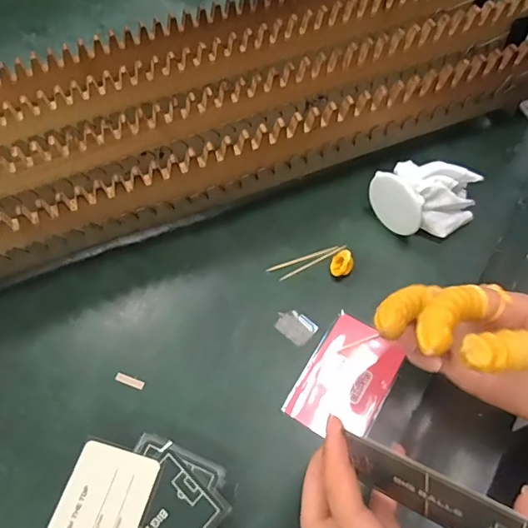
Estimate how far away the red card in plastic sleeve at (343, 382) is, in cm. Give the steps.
Edges: (374, 330), (313, 432)
True span ≈ 8.4 cm
Apparent span = √((374 − 313)² + (432 − 330)²) = 119 px
Focal length ≈ 470 px
Distance from the camera = focal length × true span / apparent span = 470 × 8.4 / 119 = 33.2 cm
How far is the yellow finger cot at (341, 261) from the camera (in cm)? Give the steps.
Edges: (341, 249), (341, 277)
True span ≈ 2.2 cm
Apparent span = 277 − 249 = 28 px
Distance from the camera = focal length × true span / apparent span = 470 × 2.2 / 28 = 36.9 cm
